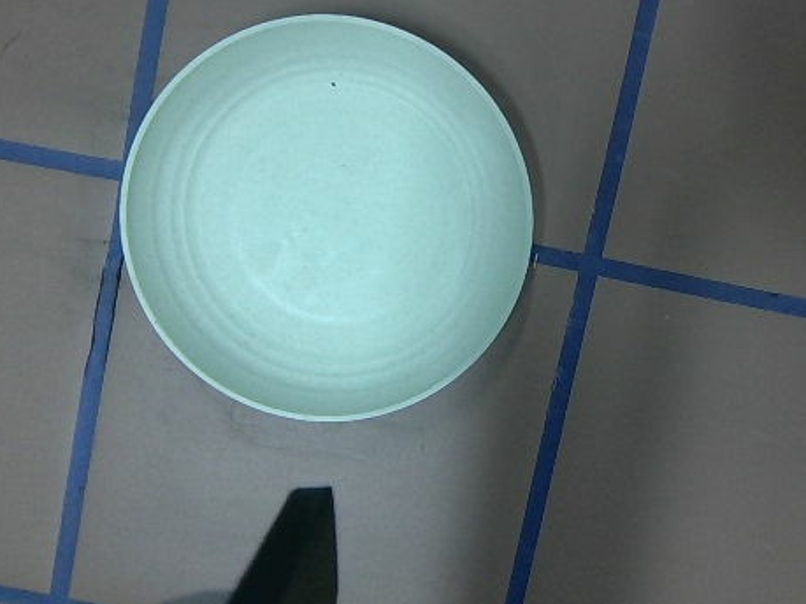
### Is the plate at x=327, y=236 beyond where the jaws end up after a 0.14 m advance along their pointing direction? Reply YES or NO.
YES

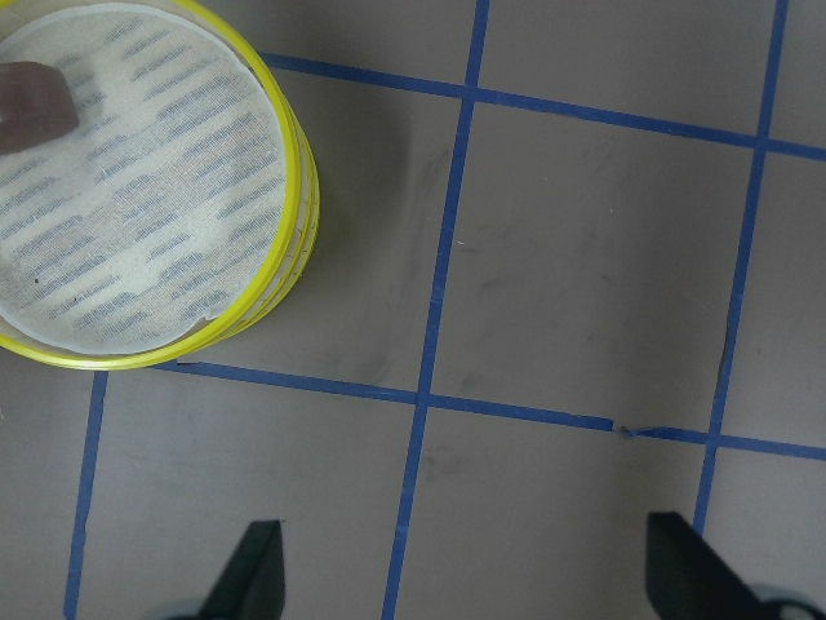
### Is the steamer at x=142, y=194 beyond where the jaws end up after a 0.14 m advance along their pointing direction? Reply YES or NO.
YES

